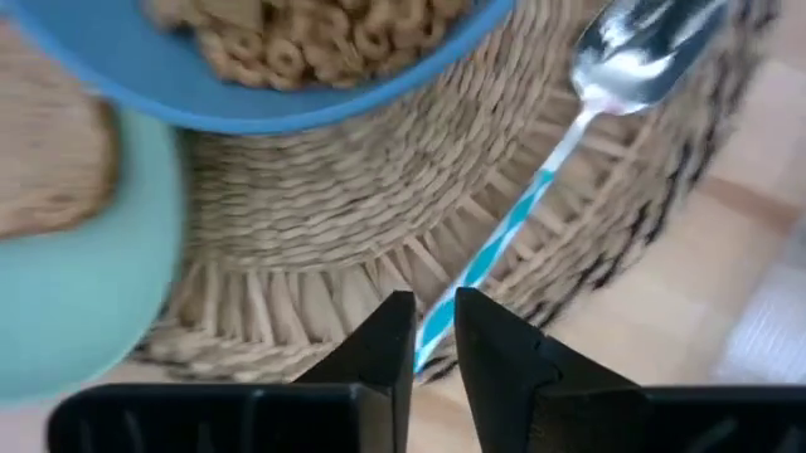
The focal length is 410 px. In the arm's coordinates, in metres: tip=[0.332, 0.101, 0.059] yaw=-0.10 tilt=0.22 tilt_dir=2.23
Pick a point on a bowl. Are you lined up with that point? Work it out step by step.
Bowl: at (139, 62)
Spot straight below the gripper: (448, 244)
Gap right in the image ≈ -0.083 m
Gap up in the image ≈ 0.062 m
Image right, in the arm's axes = (cos(yaw), sin(yaw)) = (cos(-0.10), sin(-0.10)) = (0.995, -0.100)
Image up, in the arm's axes = (-sin(yaw), cos(yaw)) = (0.100, 0.995)
Move = gap right × image right + gap up × image up = -0.083 × (0.995, -0.100) + 0.062 × (0.100, 0.995) = (-0.076, 0.070) m
Target = tip + move = (0.332, 0.101) + (-0.076, 0.070) = (0.256, 0.171) m
Length of the move = √((-0.076)² + 0.070²) = 0.103 m
Lined up (within 0.02 m)? 0.103 ≥ 0.02, so no
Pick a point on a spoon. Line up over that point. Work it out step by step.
Spoon: at (645, 39)
Spot straight below the gripper: (448, 244)
Gap right in the image ≈ 0.068 m
Gap up in the image ≈ 0.077 m
Image right, in the arm's axes = (cos(yaw), sin(yaw)) = (cos(-0.10), sin(-0.10)) = (0.995, -0.100)
Image up, in the arm's axes = (-sin(yaw), cos(yaw)) = (0.100, 0.995)
Move = gap right × image right + gap up × image up = 0.068 × (0.995, -0.100) + 0.077 × (0.100, 0.995) = (0.075, 0.070) m
Target = tip + move = (0.332, 0.101) + (0.075, 0.070) = (0.407, 0.171) m
Length of the move = √(0.075² + 0.070²) = 0.103 m
Lined up to begin with (within 0.02 m)? 0.103 ≥ 0.02, so no
